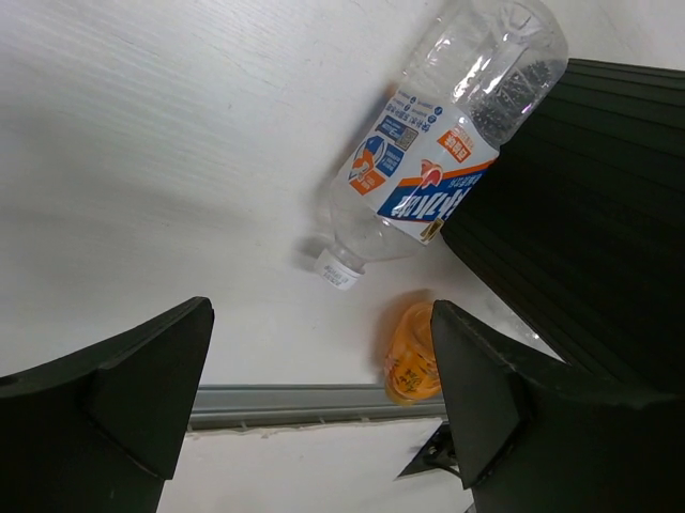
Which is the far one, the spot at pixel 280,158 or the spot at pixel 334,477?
The spot at pixel 334,477.

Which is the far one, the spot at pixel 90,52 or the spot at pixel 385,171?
The spot at pixel 385,171.

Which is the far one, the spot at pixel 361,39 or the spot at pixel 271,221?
The spot at pixel 271,221.

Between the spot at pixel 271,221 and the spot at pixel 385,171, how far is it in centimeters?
9 cm.

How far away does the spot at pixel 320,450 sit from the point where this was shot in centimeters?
47 cm.

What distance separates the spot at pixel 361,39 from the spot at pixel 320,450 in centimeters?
41 cm.

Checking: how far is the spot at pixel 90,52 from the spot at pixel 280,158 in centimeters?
11 cm.

